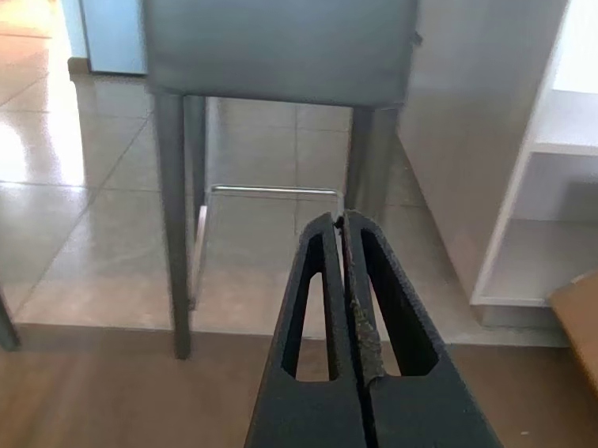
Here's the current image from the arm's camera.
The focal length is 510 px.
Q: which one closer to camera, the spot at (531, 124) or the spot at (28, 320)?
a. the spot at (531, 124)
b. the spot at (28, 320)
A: a. the spot at (531, 124)
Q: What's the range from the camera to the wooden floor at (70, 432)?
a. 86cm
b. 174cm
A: a. 86cm
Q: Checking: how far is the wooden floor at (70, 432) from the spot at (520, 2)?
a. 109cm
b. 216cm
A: a. 109cm
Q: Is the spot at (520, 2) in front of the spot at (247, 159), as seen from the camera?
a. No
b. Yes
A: b. Yes
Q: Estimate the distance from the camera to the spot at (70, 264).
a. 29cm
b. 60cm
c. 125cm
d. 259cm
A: c. 125cm
